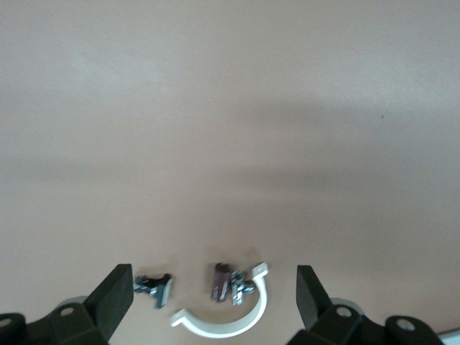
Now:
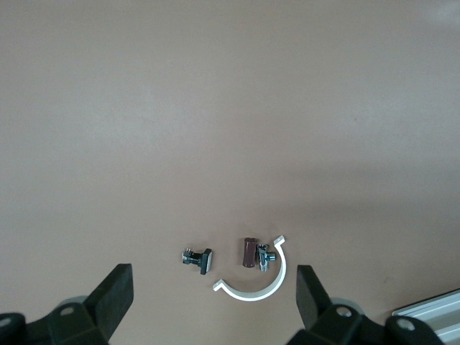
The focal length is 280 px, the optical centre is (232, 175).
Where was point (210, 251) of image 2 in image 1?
[170, 277]
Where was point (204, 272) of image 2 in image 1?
[161, 305]
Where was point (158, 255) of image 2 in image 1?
[101, 279]
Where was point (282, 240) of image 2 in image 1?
[264, 270]
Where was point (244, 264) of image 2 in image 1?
[212, 294]
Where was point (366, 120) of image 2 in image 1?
[397, 119]
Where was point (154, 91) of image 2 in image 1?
[87, 52]
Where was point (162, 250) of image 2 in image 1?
[106, 273]
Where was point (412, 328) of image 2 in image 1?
on the gripper
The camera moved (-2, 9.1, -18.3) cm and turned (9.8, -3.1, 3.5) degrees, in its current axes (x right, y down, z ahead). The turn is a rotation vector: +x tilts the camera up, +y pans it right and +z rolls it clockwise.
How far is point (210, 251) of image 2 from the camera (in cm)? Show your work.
Same point in image 1: (170, 277)
Lens distortion: small
With the camera's turn undone = (170, 277) rotated by (-9.8, 3.1, -3.5) degrees = (190, 338)
Shift in y = 338 - 251 = 87 px
Pixels from centre = 338 - 175 = 163 px
Depth = (focal length × move down - pixels from centre × move ahead) / shift = (280 × 9.1 - 163 × (-18.3)) / 87 = (2548 - (-2982.9)) / 87 = 5530.9 / 87 = 63.6 cm
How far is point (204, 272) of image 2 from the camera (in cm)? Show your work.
Same point in image 1: (161, 305)
Lens distortion: small
With the camera's turn undone = (161, 305) rotated by (-9.8, 3.1, -3.5) degrees = (181, 371)
Shift in y = 371 - 272 = 99 px
Pixels from centre = 371 - 175 = 196 px
Depth = (focal length × move down - pixels from centre × move ahead) / shift = (280 × 9.1 - 196 × (-18.3)) / 99 = (2548 - (-3586.8)) / 99 = 6134.8 / 99 = 62.0 cm
